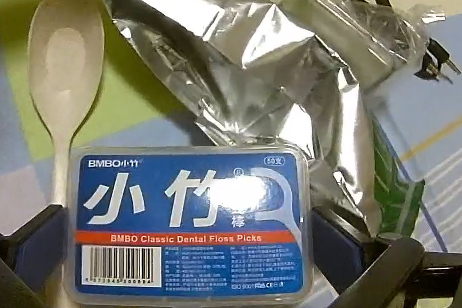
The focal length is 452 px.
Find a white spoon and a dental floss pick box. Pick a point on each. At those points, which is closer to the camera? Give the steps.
White spoon: pixel (66, 56), depth ≈ 19.5 cm
Dental floss pick box: pixel (189, 225), depth ≈ 12.2 cm
Compare the depths: 12.2 < 19.5
Closer: dental floss pick box
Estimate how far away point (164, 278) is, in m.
0.116
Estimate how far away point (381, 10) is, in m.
0.184
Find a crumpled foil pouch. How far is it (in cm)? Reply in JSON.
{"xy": [225, 50], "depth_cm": 17.4}
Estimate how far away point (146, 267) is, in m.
0.118
